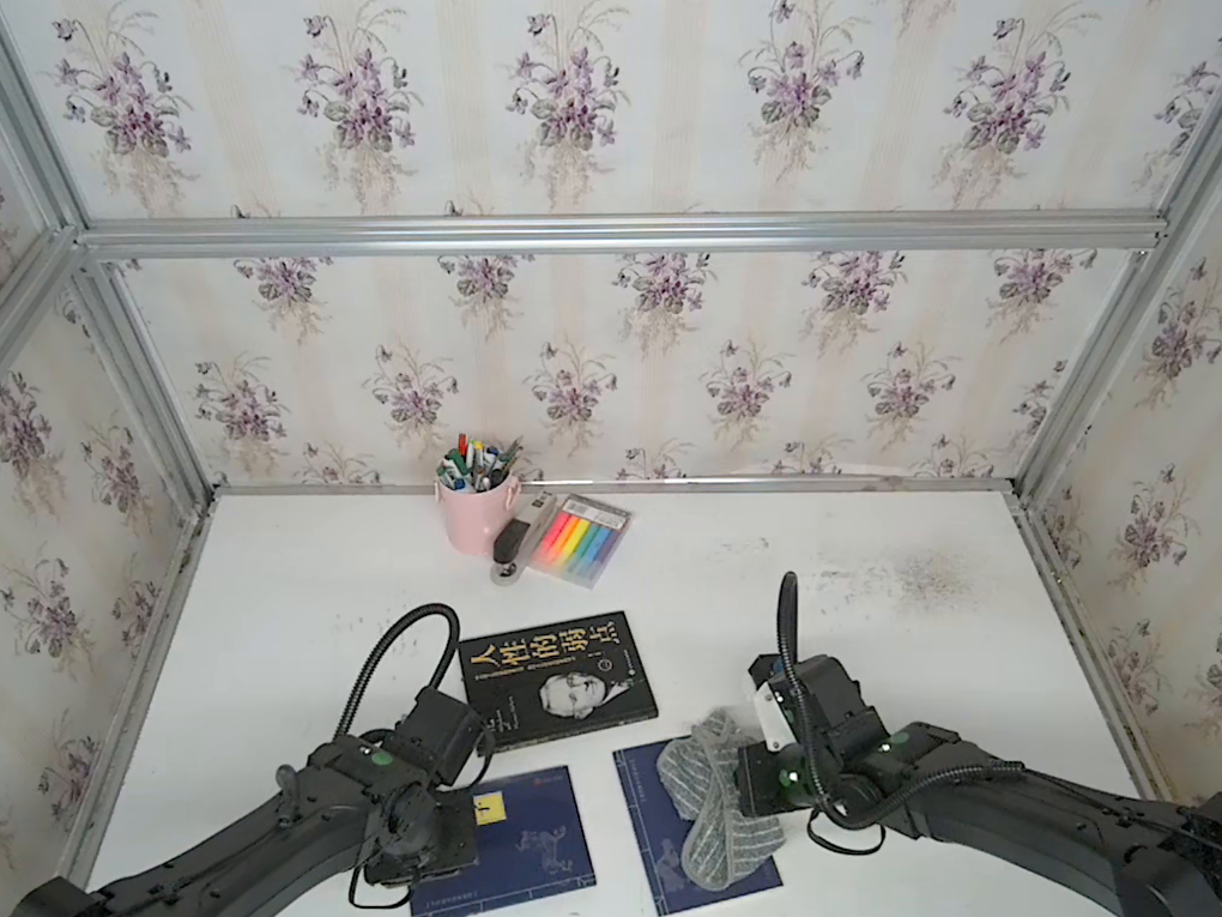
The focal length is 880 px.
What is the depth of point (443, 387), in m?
1.165
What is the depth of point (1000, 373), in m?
1.145
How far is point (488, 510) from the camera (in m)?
1.108
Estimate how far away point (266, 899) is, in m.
0.515
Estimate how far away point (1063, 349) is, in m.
1.111
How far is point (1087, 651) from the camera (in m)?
1.109
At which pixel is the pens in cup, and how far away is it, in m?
(470, 465), 1.128 m
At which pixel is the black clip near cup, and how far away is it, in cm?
(504, 568), 112.7 cm
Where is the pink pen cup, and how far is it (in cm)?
(473, 518), 112.7 cm
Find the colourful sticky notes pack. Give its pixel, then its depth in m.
(579, 541), 1.165 m
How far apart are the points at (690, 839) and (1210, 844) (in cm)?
49.8
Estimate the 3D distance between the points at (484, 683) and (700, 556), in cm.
34.0
